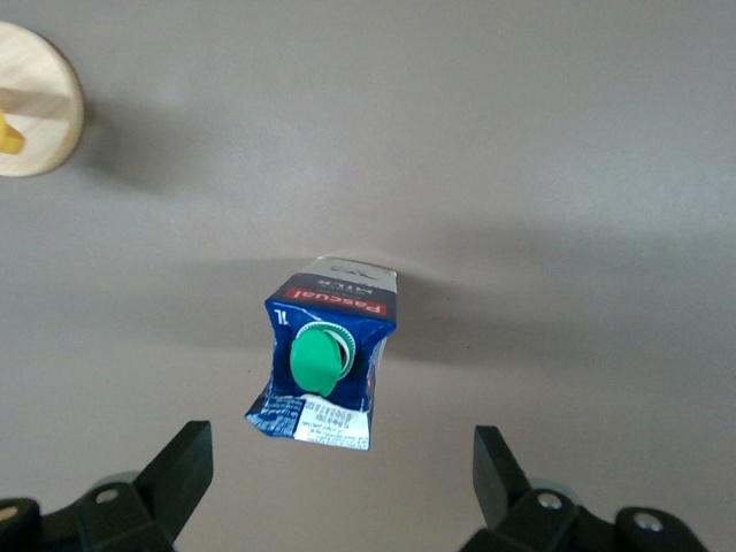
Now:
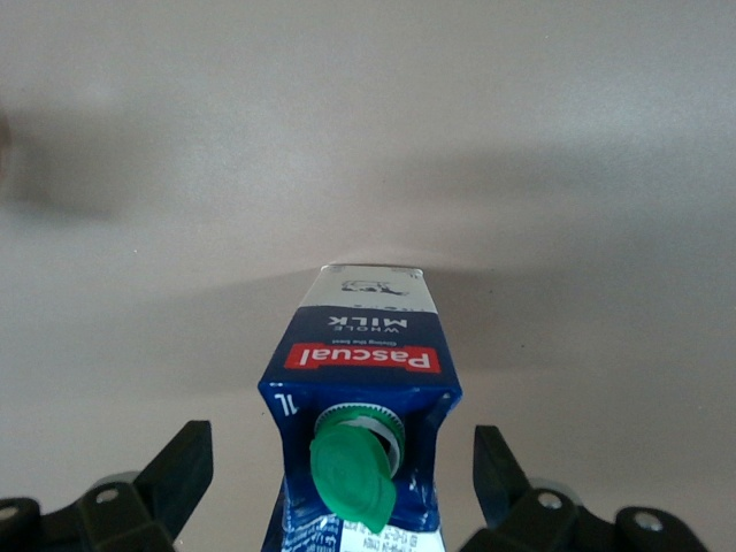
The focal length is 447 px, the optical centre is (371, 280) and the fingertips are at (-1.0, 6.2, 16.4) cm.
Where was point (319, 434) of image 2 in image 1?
[299, 337]
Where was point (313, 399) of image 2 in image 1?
[299, 317]
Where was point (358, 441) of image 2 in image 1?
[324, 340]
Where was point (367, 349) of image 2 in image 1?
[340, 297]
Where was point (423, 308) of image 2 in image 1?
[387, 288]
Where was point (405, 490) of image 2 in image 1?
[349, 385]
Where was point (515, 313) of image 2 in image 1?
[465, 319]
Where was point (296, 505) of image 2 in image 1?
[276, 382]
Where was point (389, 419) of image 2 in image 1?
[346, 336]
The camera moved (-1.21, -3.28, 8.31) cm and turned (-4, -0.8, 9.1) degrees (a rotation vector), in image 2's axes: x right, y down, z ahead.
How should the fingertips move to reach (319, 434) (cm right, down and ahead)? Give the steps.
In image 1: (299, 337)
Lens distortion: small
With the camera's turn undone = (299, 337) rotated by (4, 0.8, -9.1) degrees = (313, 316)
Parallax in y = 316 - 434 = -118 px
Pixels from centre = 316 - 280 = 36 px
Depth = (focal length * move down - pixels from centre * move ahead) / parallax = (447 * (-3.28) - 36 * 8.31) / (-118) = (-1466.16 - 299.16) / (-118) = -1765.32 / (-118) = 15.0 cm
Right of the camera = (x - centre x) * depth / focal length = (319 - 371) * 15.0 / 447 = -1.7 cm
Down from the camera = (y - centre y) * depth / focal length = (434 - 280) * 15.0 / 447 = 5.2 cm
From the fingertips = (right, down, depth) - fingertips = (-1.7, 5.2, 15.0) - (-1.0, 6.2, 16.4) = (-0.7, -1.0, -1.4) cm
Between the fingers? maybe
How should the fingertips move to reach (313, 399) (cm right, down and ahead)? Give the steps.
In image 1: (299, 317)
Lens distortion: small
With the camera's turn undone = (299, 317) rotated by (4, 0.8, -9.1) degrees = (310, 296)
Parallax in y = 296 - 399 = -103 px
Pixels from centre = 296 - 280 = 16 px
Depth = (focal length * move down - pixels from centre * move ahead) / parallax = (447 * (-3.28) - 16 * 8.31) / (-103) = (-1466.16 - 132.96) / (-103) = -1599.12 / (-103) = 15.5 cm
Right of the camera = (x - centre x) * depth / focal length = (313 - 371) * 15.5 / 447 = -2.0 cm
Down from the camera = (y - centre y) * depth / focal length = (399 - 280) * 15.5 / 447 = 4.1 cm
From the fingertips = (right, down, depth) - fingertips = (-2.0, 4.1, 15.5) - (-1.0, 6.2, 16.4) = (-1.0, -2.1, -0.9) cm
Between the fingers? no
